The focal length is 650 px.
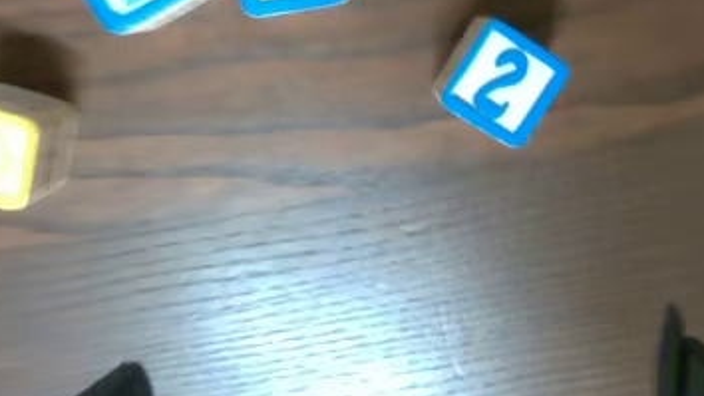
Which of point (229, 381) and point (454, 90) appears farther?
point (229, 381)

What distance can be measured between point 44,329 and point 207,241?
0.072 meters

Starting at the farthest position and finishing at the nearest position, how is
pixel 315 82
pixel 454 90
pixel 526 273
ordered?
pixel 526 273 → pixel 315 82 → pixel 454 90

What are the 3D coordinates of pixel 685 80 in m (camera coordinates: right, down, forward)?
(0.118, -0.041, 0.219)

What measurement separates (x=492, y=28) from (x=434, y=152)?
55 mm

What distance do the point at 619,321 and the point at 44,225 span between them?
8.53 inches

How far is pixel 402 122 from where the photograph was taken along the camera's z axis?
8.82 inches

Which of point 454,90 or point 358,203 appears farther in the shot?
point 358,203

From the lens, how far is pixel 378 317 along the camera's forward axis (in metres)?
0.246

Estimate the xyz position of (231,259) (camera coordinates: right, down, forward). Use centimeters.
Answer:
(-4.3, 2.2, 24.0)

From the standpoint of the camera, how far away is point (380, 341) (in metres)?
0.249

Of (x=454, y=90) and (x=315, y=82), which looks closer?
(x=454, y=90)

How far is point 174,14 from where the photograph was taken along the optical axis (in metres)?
0.201

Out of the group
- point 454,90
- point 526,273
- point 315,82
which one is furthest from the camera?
point 526,273

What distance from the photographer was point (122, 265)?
24.2 centimetres

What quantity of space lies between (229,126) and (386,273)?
78 millimetres

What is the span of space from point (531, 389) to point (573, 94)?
117 millimetres

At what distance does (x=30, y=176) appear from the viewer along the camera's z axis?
0.662 ft

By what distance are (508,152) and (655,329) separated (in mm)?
95

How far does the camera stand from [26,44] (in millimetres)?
217

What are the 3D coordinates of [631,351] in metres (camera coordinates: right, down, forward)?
(0.110, 0.060, 0.250)

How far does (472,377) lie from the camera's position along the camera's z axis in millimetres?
254

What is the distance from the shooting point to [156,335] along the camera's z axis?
250 millimetres
